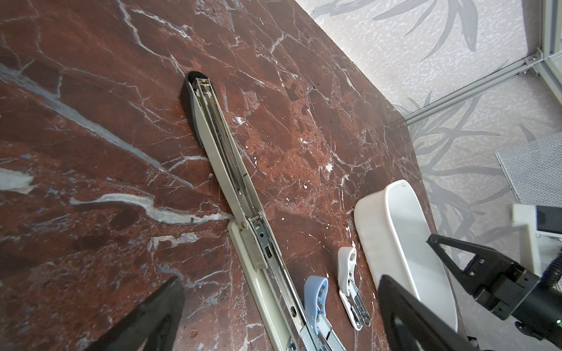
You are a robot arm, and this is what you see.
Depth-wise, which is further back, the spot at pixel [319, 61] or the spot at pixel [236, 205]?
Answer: Given the spot at pixel [319, 61] and the spot at pixel [236, 205], the farther one from the lens is the spot at pixel [319, 61].
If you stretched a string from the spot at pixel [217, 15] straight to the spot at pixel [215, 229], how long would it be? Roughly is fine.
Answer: Between the spot at pixel [217, 15] and the spot at pixel [215, 229], the distance is 0.27 m.
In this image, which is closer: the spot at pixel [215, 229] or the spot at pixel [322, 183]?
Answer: Of the spot at pixel [215, 229] and the spot at pixel [322, 183], the shallower in depth is the spot at pixel [215, 229].
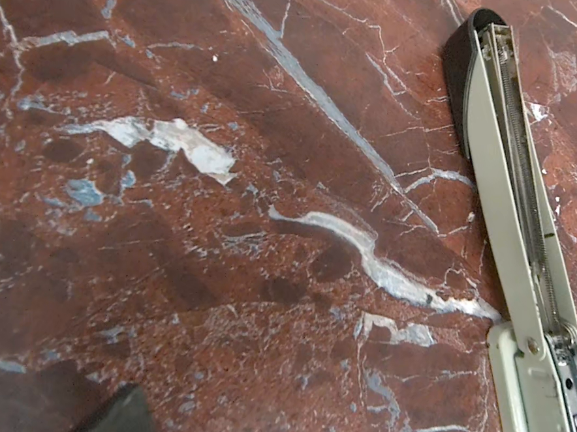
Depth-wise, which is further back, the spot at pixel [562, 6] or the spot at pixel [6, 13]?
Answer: Given the spot at pixel [562, 6] and the spot at pixel [6, 13], the farther one from the lens is the spot at pixel [562, 6].
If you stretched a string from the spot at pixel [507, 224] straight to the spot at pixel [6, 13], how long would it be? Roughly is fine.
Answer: Between the spot at pixel [507, 224] and the spot at pixel [6, 13], the distance is 0.20 m.
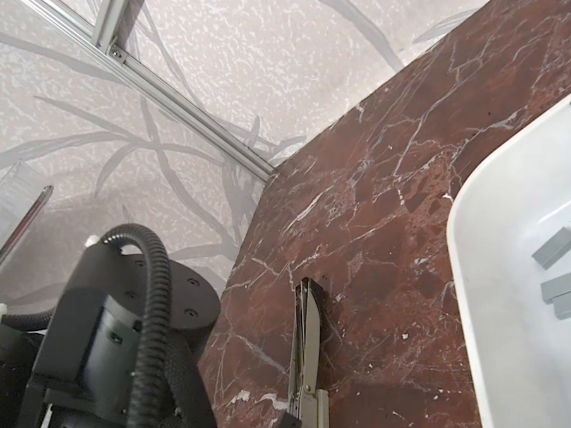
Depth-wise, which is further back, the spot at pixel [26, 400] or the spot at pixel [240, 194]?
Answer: Given the spot at pixel [26, 400] and the spot at pixel [240, 194], the farther one from the lens is the spot at pixel [240, 194].
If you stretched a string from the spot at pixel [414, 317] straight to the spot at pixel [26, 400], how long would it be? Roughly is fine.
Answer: Between the spot at pixel [414, 317] and the spot at pixel [26, 400], the distance is 0.29 m.
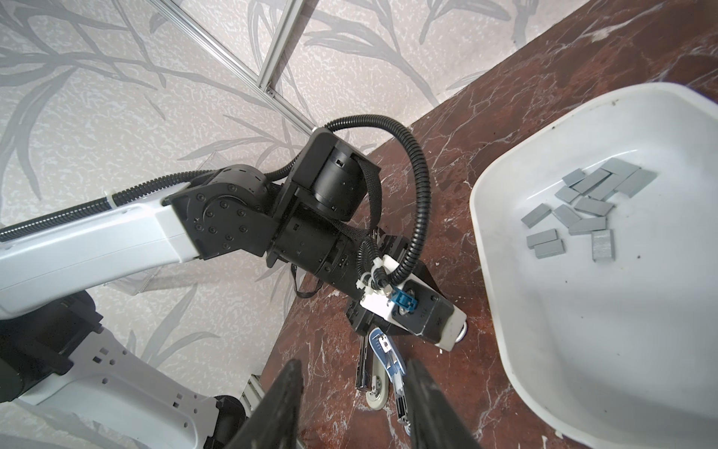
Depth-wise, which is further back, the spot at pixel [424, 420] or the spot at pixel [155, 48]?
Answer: Given the spot at pixel [424, 420] and the spot at pixel [155, 48], the farther one from the lens is the spot at pixel [155, 48].
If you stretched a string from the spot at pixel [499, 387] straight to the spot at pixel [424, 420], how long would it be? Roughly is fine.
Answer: Between the spot at pixel [499, 387] and the spot at pixel [424, 420], the distance is 0.22 m.
